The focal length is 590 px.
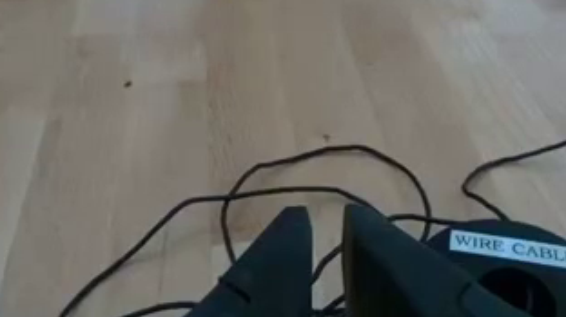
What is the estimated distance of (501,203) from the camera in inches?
10.30

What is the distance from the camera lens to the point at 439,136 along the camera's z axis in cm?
29.3

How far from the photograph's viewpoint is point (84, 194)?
268 millimetres

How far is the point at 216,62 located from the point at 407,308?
28.6cm

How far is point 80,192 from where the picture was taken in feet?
0.884

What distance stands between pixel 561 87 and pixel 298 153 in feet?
0.497

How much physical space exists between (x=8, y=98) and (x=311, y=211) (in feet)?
0.608

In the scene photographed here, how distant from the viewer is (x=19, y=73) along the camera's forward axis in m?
0.340

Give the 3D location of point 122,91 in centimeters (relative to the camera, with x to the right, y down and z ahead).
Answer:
(-8.9, -3.7, 32.5)

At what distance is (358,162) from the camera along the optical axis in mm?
282

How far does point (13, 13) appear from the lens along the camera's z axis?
1.272ft

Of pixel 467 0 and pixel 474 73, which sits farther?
pixel 467 0

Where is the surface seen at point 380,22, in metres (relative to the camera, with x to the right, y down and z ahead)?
(0.061, -0.086, 0.371)

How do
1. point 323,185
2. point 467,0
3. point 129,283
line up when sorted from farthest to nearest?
point 467,0 > point 323,185 > point 129,283

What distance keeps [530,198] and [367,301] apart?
0.200 m

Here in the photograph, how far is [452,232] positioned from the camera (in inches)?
7.71

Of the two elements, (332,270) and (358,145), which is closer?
(332,270)

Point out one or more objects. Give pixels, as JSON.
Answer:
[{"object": "cord", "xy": [320, 151]}]
